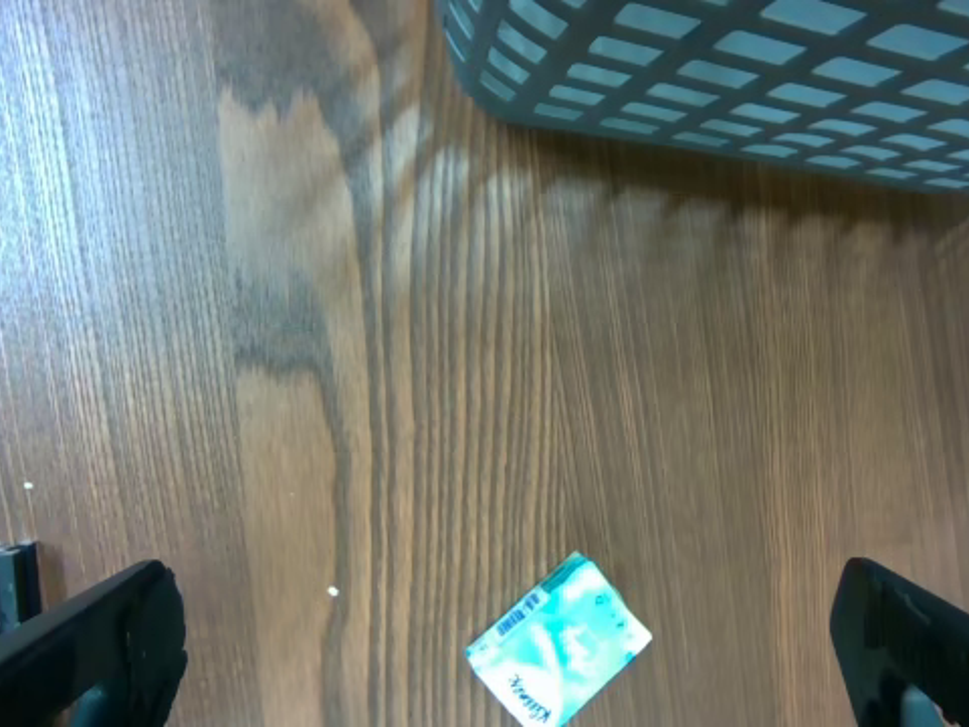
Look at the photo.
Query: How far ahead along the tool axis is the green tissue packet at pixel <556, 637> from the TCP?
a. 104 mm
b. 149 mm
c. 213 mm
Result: b
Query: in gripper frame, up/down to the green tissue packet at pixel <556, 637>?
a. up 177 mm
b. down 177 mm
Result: b
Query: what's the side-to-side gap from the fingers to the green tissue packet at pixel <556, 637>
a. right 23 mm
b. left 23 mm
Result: a
